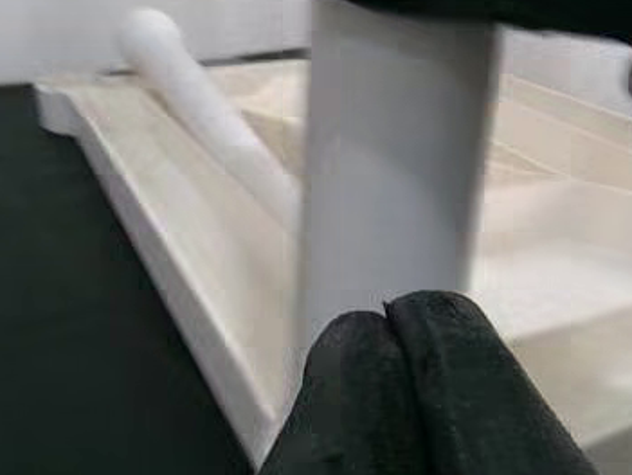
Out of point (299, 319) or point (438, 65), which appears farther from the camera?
point (299, 319)

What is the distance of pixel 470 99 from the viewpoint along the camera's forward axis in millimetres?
134

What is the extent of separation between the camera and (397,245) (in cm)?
14.3

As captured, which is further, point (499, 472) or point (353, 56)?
point (353, 56)

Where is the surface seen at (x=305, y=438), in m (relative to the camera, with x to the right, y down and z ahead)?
(-0.001, 0.018, 0.067)

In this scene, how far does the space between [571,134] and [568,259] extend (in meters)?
0.10

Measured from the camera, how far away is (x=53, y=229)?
35.2cm

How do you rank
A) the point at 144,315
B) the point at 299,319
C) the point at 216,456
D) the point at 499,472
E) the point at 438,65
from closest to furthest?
the point at 499,472, the point at 438,65, the point at 299,319, the point at 216,456, the point at 144,315

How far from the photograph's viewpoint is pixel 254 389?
0.20m

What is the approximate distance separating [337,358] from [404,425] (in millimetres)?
13

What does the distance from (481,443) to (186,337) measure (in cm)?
22.8

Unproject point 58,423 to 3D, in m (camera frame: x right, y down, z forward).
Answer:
(-0.084, 0.061, 0.241)

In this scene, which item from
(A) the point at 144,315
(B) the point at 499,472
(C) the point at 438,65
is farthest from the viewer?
(A) the point at 144,315

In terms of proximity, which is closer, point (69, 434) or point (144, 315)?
point (69, 434)

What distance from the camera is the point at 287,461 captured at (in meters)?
0.07

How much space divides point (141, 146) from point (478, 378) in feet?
1.11

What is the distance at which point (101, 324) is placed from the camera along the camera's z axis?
289 mm

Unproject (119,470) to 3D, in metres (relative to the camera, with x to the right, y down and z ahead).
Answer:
(-0.060, 0.072, 0.224)

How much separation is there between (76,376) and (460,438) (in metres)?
0.22

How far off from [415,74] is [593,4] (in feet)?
0.11

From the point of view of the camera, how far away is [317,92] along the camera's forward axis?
0.462ft

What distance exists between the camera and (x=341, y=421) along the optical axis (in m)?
0.07

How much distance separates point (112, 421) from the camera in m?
0.24
